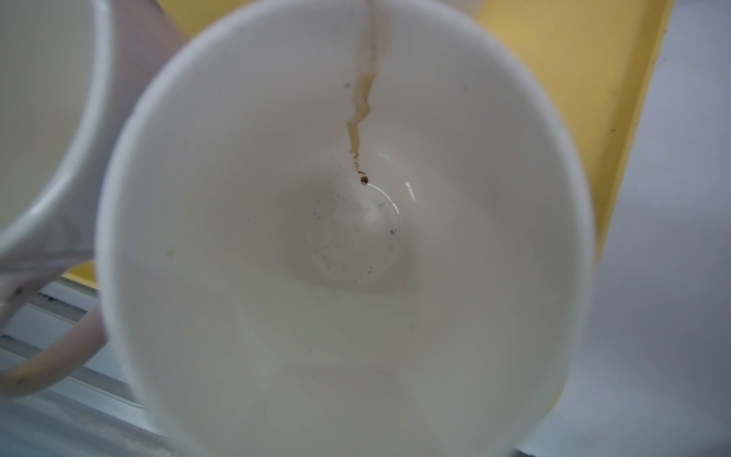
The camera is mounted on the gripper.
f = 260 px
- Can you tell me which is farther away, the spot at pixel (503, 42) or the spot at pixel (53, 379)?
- The spot at pixel (503, 42)
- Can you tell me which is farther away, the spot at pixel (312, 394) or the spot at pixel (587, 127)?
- The spot at pixel (587, 127)
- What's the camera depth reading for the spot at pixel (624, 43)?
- 0.141 meters
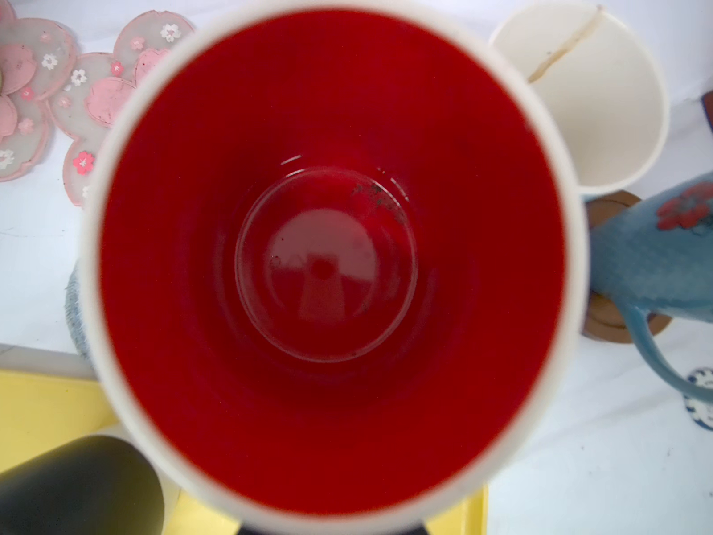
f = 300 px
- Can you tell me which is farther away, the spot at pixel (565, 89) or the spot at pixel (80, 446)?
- The spot at pixel (565, 89)
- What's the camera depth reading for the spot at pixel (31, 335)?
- 0.178 meters
